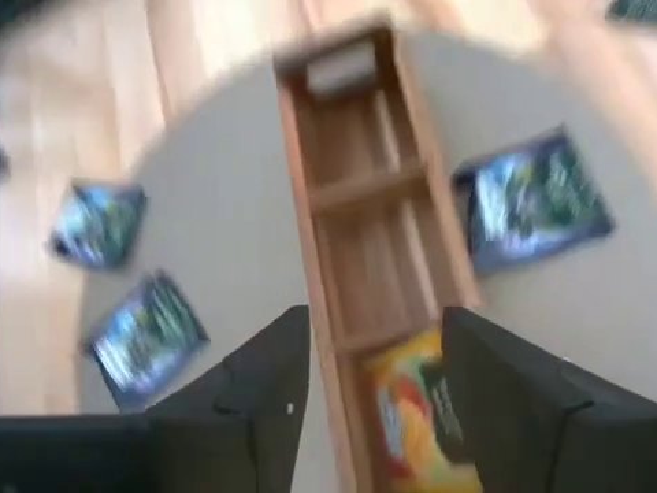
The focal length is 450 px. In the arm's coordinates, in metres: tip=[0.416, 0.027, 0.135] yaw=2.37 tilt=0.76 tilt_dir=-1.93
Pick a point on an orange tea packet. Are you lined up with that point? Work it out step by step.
Orange tea packet: pixel (414, 403)
Spot straight below the gripper: (453, 364)
Gap right in the picture ~ -0.014 m
Gap up in the picture ~ -0.020 m
Picture right, in the arm's axes = (cos(yaw), sin(yaw)) = (cos(2.37), sin(2.37)) = (-0.717, 0.697)
Picture up, in the arm's axes = (-sin(yaw), cos(yaw)) = (-0.697, -0.717)
Move = gap right * picture right + gap up * picture up = -0.014 * (-0.717, 0.697) + (-0.020) * (-0.697, -0.717) = (0.024, 0.005) m
Target = tip + move = (0.416, 0.027) + (0.024, 0.005) = (0.440, 0.032) m
Distance to move = sqrt(0.024**2 + 0.005**2) = 0.025 m
Lined up (within 0.02 m)? 0.025 >= 0.02, so no
